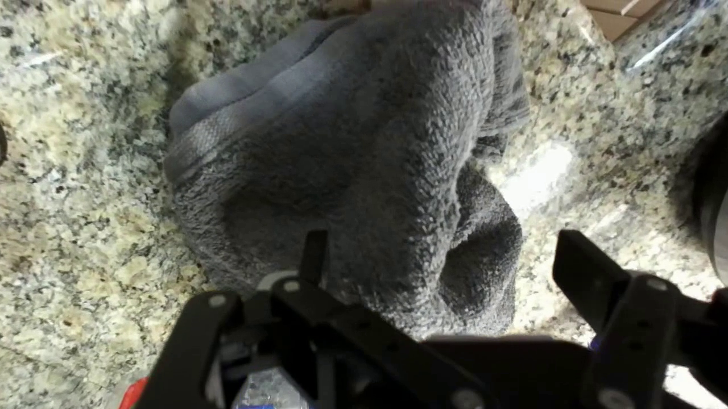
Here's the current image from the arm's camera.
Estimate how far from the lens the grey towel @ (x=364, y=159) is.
Close to 7.6 inches.

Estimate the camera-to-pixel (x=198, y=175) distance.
Maybe 8.5 inches.

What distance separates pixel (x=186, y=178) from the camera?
I'd say 8.6 inches.

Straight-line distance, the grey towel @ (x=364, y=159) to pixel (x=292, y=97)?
I'd say 2.1 inches.

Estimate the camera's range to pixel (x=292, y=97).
Close to 8.3 inches.

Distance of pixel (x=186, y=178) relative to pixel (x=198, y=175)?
They're about 0.3 inches apart.

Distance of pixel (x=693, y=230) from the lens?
About 13.2 inches from the camera.

